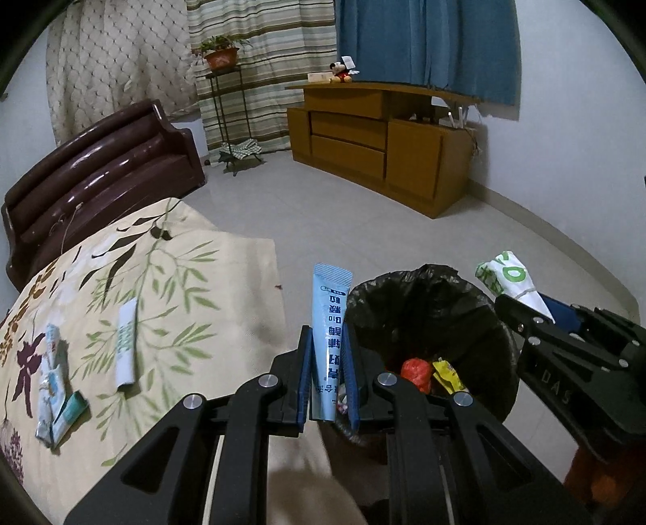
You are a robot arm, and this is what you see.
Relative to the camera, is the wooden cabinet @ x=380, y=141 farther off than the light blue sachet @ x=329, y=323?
yep

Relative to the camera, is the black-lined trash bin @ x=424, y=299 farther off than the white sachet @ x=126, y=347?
yep

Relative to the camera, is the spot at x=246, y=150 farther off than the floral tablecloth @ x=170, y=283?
yep

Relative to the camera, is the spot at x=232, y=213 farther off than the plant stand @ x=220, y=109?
nope

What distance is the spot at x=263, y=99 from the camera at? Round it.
1.84 meters

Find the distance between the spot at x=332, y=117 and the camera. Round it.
1.39 meters

